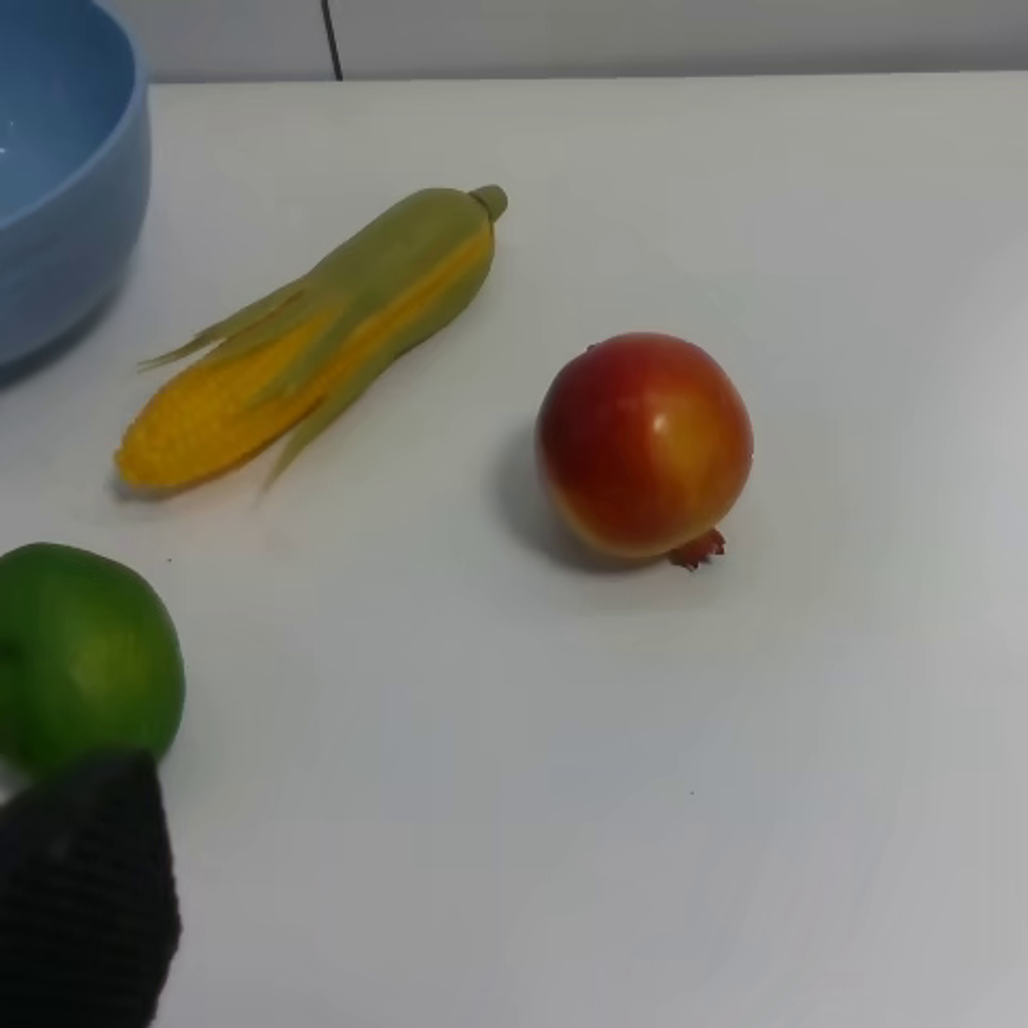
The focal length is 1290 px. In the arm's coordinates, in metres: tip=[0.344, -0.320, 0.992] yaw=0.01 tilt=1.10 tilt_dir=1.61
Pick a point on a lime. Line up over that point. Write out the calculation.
Lime: at (93, 675)
Going straight down, the gripper lands: below the image
Error right in the image ≈ -0.182 m
Error up in the image ≈ 0.156 m
Image right, in the arm's axes = (cos(yaw), sin(yaw)) = (cos(0.01), sin(0.01)) = (1.000, 0.010)
Image up, in the arm's axes = (-sin(yaw), cos(yaw)) = (-0.010, 1.000)
Move = error right × image right + error up × image up = -0.182 × (1.000, 0.010) + 0.156 × (-0.010, 1.000) = (-0.184, 0.154) m
Target = tip + move = (0.344, -0.320) + (-0.184, 0.154) = (0.160, -0.166) m
Distance to move = √((-0.184)² + 0.154²) = 0.240 m
Already lined up (within 0.02 m)? 0.240 ≥ 0.02, so no
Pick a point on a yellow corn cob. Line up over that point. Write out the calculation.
Yellow corn cob: at (296, 354)
Going straight down, the gripper lands: below the image
Error right in the image ≈ -0.158 m
Error up in the image ≈ 0.310 m
Image right, in the arm's axes = (cos(yaw), sin(yaw)) = (cos(0.01), sin(0.01)) = (1.000, 0.010)
Image up, in the arm's axes = (-sin(yaw), cos(yaw)) = (-0.010, 1.000)
Move = error right × image right + error up × image up = -0.158 × (1.000, 0.010) + 0.310 × (-0.010, 1.000) = (-0.161, 0.308) m
Target = tip + move = (0.344, -0.320) + (-0.161, 0.308) = (0.183, -0.012) m
Distance to move = √((-0.161)² + 0.308²) = 0.348 m
Already lined up (within 0.02 m)? 0.348 ≥ 0.02, so no
